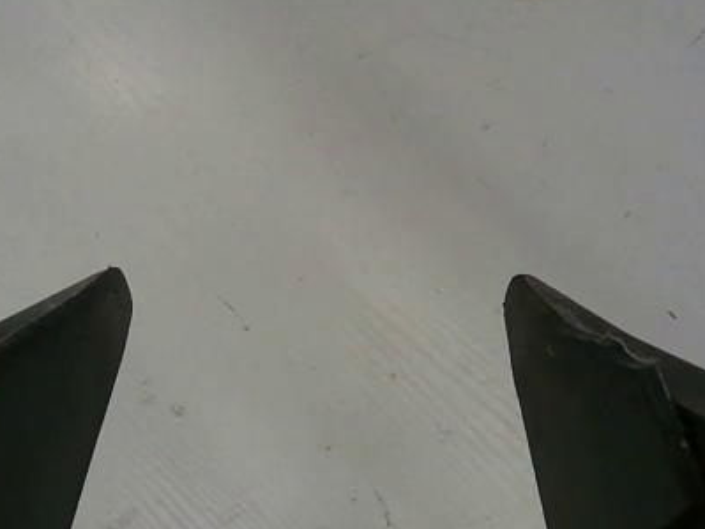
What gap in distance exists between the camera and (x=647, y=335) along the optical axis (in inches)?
12.88

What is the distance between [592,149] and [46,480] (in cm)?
30.8

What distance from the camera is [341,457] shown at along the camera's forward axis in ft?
1.035

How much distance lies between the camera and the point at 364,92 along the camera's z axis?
0.361 meters

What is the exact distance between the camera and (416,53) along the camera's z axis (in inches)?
14.40

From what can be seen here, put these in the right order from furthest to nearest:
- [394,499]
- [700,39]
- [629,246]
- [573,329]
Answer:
1. [700,39]
2. [629,246]
3. [394,499]
4. [573,329]

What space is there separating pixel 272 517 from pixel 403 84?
221mm

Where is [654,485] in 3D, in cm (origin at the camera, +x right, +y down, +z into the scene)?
(3.5, 2.6, 8.3)

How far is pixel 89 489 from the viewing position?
31.3cm

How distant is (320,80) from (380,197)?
0.073 meters

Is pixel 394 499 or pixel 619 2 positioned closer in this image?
pixel 394 499

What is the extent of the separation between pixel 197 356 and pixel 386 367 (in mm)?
88

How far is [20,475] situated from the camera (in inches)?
4.08

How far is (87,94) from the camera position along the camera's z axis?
0.363 m

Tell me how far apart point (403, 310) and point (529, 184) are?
0.090m

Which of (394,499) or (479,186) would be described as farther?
(479,186)

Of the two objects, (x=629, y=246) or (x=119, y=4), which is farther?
(x=119, y=4)

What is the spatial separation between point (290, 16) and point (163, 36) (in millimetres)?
71

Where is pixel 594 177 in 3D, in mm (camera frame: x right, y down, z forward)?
(122, -44, 347)

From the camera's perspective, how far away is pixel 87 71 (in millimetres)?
366

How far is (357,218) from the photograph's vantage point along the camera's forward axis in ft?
1.126

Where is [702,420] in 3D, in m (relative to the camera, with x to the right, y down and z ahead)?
(0.038, 0.017, 0.076)

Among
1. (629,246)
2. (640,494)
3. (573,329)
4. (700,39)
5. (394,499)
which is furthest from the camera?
(700,39)
